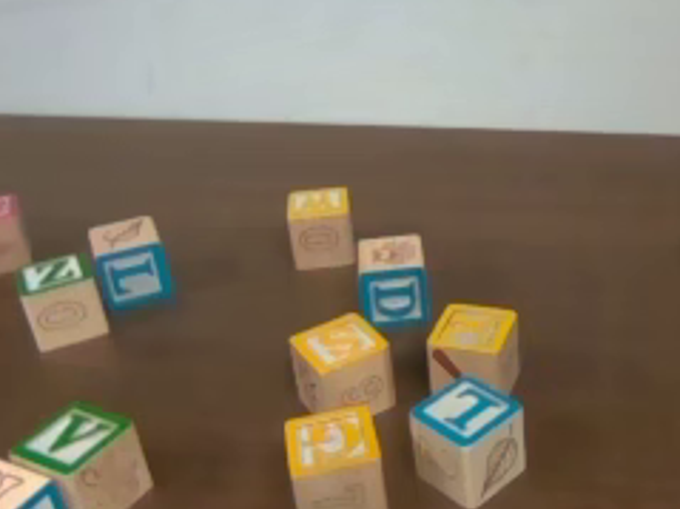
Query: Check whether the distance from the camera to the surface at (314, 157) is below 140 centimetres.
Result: yep
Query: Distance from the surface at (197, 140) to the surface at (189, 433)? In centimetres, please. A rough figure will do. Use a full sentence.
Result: The 3D distance between the surface at (189, 433) and the surface at (197, 140) comes to 31 centimetres.
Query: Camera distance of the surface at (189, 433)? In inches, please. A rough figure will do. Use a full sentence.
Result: The surface at (189, 433) sits 15 inches from the camera.
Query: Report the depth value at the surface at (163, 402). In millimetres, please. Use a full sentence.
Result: The surface at (163, 402) has a depth from the camera of 413 millimetres.
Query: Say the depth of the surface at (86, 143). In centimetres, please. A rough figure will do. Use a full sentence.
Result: The surface at (86, 143) has a depth from the camera of 68 centimetres.
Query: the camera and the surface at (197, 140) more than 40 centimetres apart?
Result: yep
